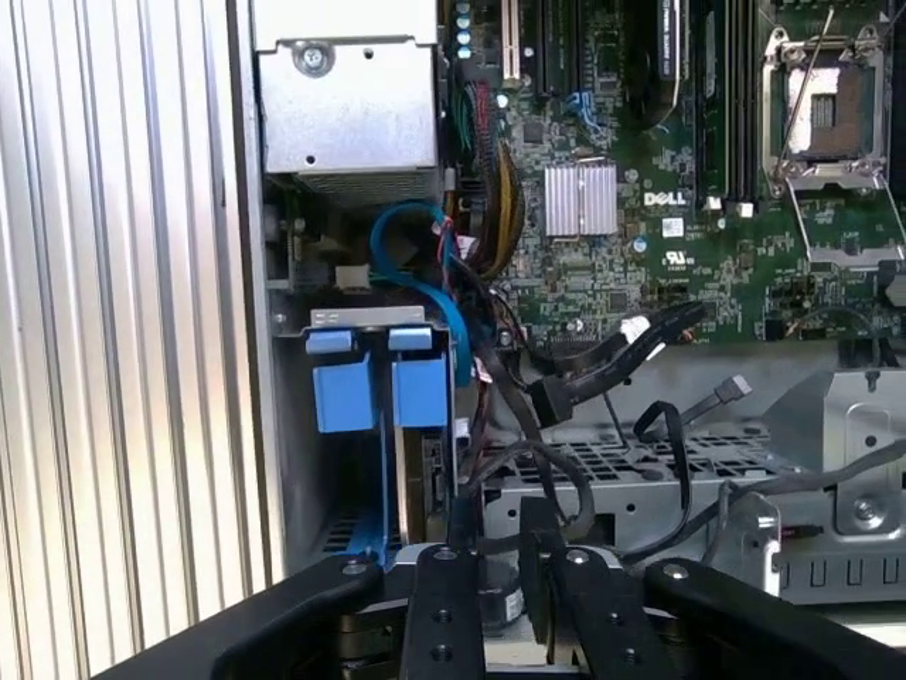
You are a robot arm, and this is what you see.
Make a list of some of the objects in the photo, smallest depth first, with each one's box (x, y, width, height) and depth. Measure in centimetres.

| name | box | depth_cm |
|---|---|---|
| black cable | [661, 439, 245, 112] | 24.8 |
| black cable | [450, 256, 47, 70] | 27.2 |
| black cable | [619, 401, 73, 163] | 29.9 |
| blue cable | [566, 91, 34, 42] | 32.9 |
| silver heatsink | [545, 164, 72, 74] | 33.8 |
| metal CPU socket | [762, 27, 124, 164] | 34.3 |
| black cable | [565, 302, 141, 103] | 34.9 |
| green motherboard | [470, 0, 435, 343] | 35.3 |
| corrugated metal panel | [0, 0, 282, 680] | 38.4 |

